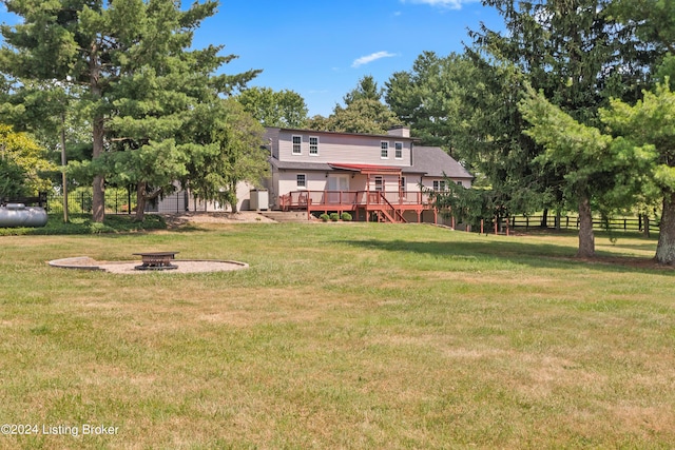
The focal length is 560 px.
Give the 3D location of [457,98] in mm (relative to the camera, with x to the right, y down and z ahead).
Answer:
(4531, -4790, 21172)

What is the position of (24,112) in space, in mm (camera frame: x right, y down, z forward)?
(-13032, -4703, 23312)

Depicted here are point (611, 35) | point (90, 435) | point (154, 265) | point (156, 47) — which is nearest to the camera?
point (90, 435)

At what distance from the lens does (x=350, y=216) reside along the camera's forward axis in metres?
36.5

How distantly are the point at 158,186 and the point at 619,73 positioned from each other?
2021 centimetres

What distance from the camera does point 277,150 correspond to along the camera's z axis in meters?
39.6

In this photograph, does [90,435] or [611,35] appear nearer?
[90,435]

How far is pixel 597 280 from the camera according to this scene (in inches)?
493

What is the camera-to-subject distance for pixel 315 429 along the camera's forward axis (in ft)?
14.0

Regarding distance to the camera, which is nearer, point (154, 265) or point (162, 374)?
point (162, 374)

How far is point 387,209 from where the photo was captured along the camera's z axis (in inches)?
1516

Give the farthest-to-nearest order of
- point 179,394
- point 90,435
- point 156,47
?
point 156,47 → point 179,394 → point 90,435

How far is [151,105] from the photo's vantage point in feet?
78.6

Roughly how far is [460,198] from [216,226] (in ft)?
50.1

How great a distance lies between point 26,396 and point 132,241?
17157mm

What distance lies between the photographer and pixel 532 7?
1914 cm

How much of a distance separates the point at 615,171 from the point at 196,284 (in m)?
12.6

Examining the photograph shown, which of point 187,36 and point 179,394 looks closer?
point 179,394

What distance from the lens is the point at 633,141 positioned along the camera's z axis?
15.3 meters

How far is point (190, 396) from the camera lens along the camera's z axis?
16.1 ft

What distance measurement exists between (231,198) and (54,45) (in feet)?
36.2

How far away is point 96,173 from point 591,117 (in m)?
19.7

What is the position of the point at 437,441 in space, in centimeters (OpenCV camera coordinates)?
(73, 158, 410)
